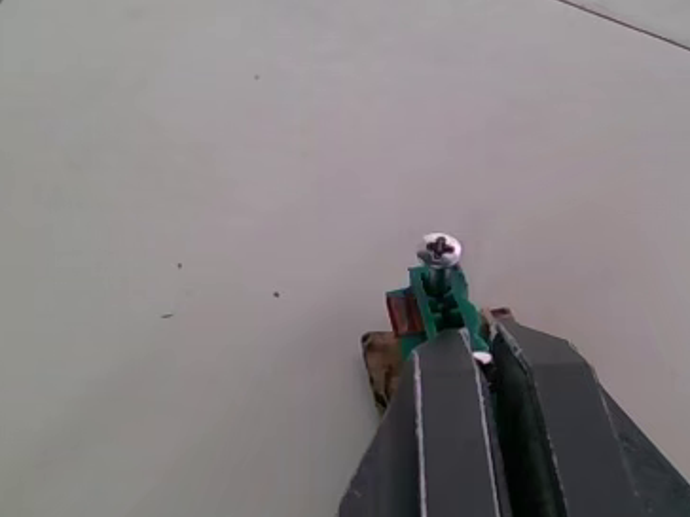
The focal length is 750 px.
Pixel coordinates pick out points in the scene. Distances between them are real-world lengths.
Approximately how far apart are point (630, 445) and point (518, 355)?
1.8cm

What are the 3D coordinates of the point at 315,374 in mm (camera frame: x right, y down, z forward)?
(-5, 21, 131)

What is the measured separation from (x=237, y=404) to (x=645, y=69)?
121 mm

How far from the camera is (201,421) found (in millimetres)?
129

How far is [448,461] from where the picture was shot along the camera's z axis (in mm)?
66

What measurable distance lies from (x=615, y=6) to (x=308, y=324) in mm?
118

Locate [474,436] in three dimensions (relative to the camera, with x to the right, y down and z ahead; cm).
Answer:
(1.2, 1.7, 6.8)

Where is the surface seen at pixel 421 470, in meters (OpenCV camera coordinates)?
(0.007, 0.019, 0.065)

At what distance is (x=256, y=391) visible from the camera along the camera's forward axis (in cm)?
13.1

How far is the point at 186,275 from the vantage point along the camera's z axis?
0.492ft

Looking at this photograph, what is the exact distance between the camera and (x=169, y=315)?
0.144 m

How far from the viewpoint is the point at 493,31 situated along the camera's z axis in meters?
0.187

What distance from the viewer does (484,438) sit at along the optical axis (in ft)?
0.223

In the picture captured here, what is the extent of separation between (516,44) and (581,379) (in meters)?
0.128

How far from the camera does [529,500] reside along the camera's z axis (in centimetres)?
6.5

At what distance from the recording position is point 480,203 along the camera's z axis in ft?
0.492
